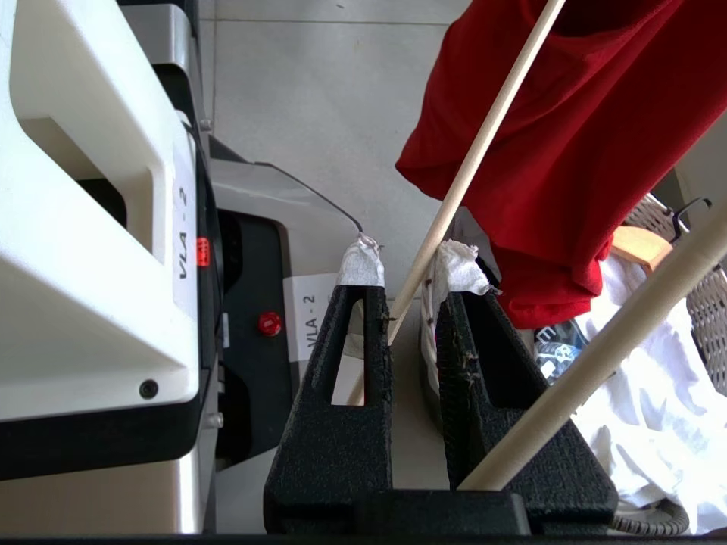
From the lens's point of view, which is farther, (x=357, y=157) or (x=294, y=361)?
(x=357, y=157)

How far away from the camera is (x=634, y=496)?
1.486ft

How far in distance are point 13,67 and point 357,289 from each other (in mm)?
194

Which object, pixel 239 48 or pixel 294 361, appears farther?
pixel 239 48

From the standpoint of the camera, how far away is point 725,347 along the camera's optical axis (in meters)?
0.55

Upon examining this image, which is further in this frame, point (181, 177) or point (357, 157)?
point (357, 157)

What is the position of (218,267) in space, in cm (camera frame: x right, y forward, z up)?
(-10.7, 36.1, 0.4)

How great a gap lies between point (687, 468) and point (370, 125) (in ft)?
2.53

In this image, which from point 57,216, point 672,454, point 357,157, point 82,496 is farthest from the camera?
point 357,157

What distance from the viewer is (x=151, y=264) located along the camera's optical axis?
9.70 inches

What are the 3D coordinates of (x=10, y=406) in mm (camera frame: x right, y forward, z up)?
(-203, 280, -77)

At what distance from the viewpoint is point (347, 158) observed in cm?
95.5

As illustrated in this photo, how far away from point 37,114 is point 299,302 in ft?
1.27

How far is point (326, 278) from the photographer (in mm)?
608

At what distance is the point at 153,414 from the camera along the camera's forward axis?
288 millimetres

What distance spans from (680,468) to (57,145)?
0.56 meters

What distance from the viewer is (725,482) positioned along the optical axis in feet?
1.50

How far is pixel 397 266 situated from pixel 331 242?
0.30 m

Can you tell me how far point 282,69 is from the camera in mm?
1003

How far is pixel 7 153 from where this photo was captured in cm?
13.7

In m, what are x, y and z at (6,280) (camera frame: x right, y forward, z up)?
(-0.106, 0.145, -0.002)

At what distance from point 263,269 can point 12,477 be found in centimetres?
36.9

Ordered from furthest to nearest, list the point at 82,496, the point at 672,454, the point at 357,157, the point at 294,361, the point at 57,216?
the point at 357,157 → the point at 294,361 → the point at 672,454 → the point at 82,496 → the point at 57,216
